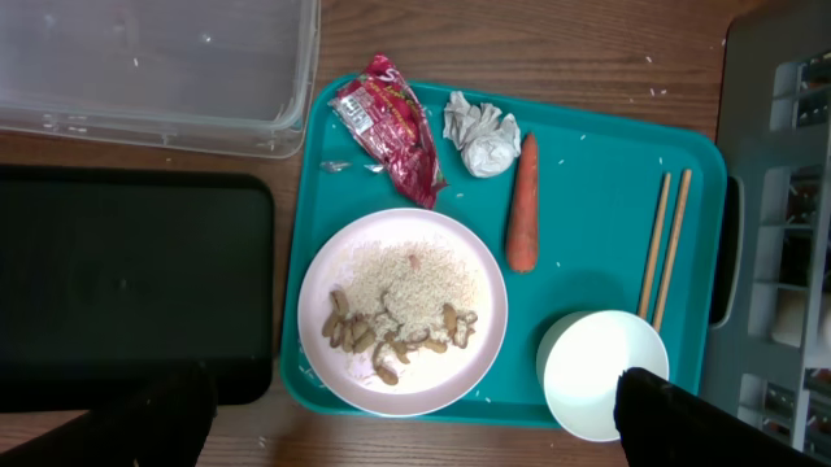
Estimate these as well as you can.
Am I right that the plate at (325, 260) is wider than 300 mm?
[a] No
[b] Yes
a
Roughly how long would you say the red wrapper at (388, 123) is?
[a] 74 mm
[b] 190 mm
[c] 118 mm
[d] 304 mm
c
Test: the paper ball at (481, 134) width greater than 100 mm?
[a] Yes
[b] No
b
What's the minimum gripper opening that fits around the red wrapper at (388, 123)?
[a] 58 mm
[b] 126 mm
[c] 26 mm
a
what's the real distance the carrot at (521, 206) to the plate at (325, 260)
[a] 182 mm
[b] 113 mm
a
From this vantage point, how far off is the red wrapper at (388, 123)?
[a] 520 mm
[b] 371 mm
b
